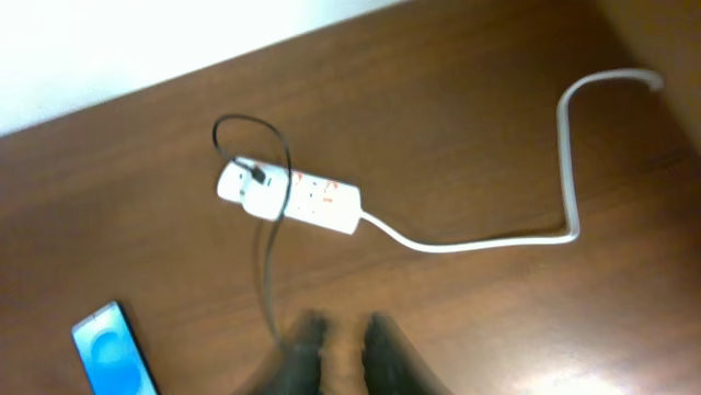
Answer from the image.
depth reading for pixel (365, 232) ... 509 mm
measured depth of pixel (208, 120) ... 581 mm
pixel (639, 48) depth ... 544 mm
distance from camera to pixel (634, 19) ... 537 mm
lens-to-pixel (616, 377) distance ... 435 mm
pixel (400, 191)-pixel (401, 34) closer to camera ... pixel (400, 191)
